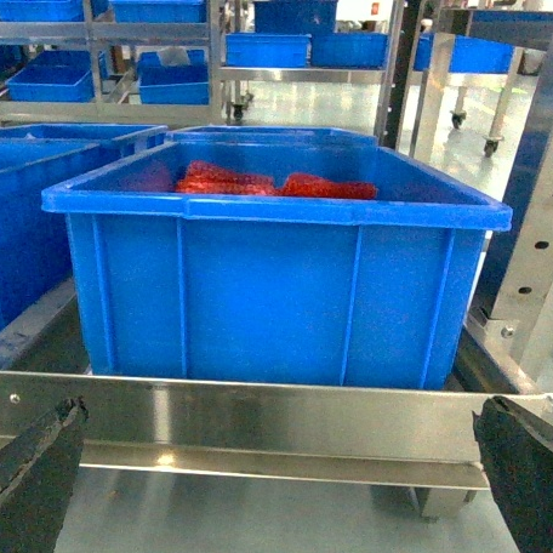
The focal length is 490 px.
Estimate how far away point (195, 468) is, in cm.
42.5
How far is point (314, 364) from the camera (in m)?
0.416
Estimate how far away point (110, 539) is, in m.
0.679
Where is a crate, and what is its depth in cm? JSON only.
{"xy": [274, 268], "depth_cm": 37.9}
